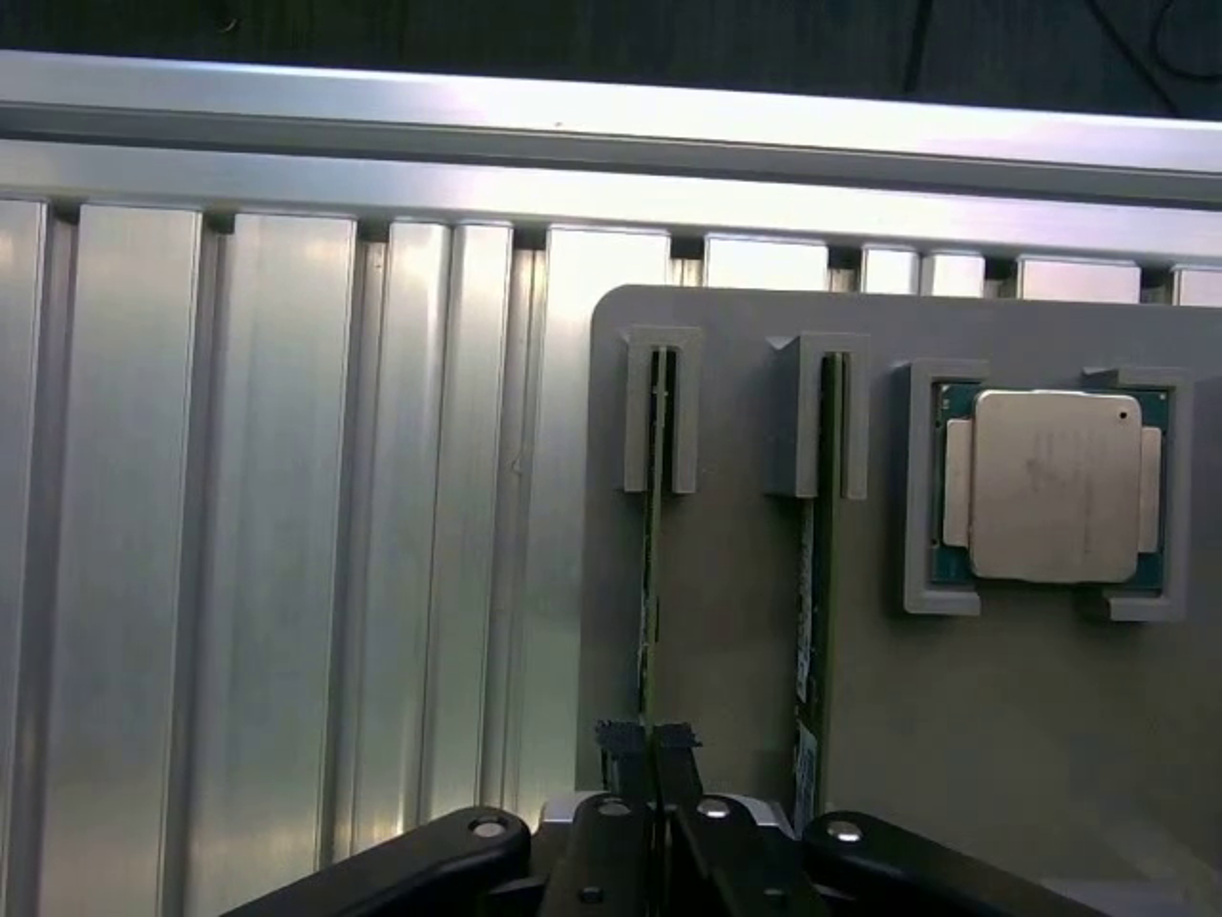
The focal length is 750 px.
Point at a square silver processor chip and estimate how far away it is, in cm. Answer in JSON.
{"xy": [1054, 511], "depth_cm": 16.7}
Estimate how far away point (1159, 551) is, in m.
0.17
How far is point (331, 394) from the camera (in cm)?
18.9
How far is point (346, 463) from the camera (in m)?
0.19
